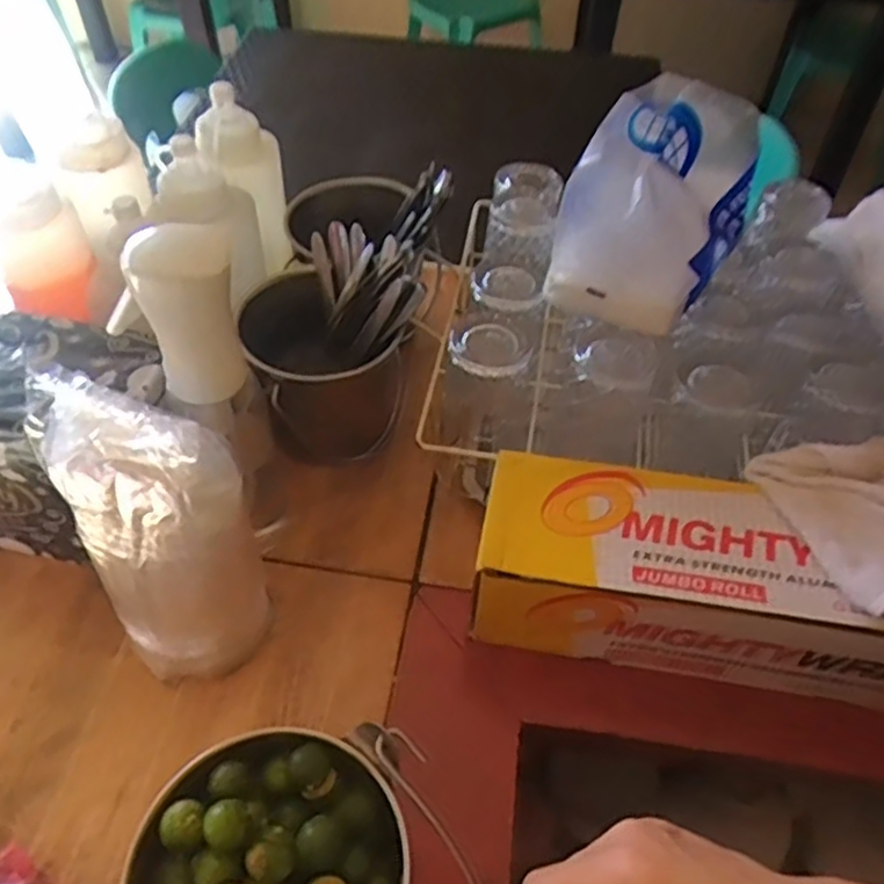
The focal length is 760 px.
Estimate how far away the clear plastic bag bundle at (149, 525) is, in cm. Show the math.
Endpoints: (76, 374), (228, 673)
True span ≈ 20.9 cm
Apparent span = √((228 - 76)² + (673 - 374)²) = 335 px
Distance = focal length × true span / apparent span = 760 × 20.9 / 335 = 47.4 cm
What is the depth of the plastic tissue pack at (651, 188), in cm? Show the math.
Endpoints: (690, 78), (617, 326)
True span ≈ 20.1 cm
Apparent span = √((690 - 617)² + (326 - 78)²) = 259 px
Distance = focal length × true span / apparent span = 760 × 20.1 / 259 = 59.0 cm
